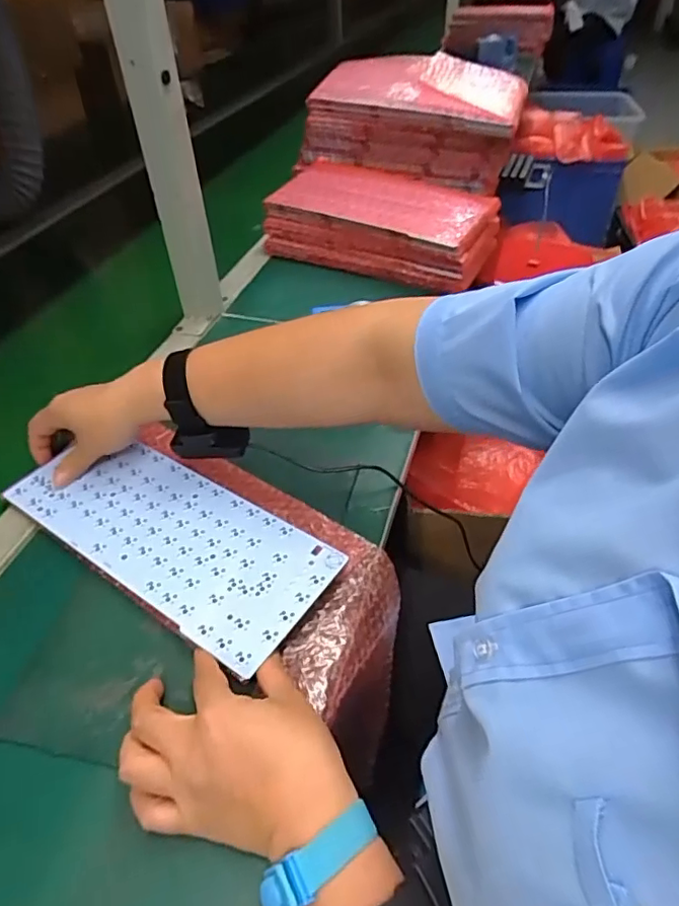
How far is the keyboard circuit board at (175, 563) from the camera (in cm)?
49.5
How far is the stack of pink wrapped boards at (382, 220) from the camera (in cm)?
87.4
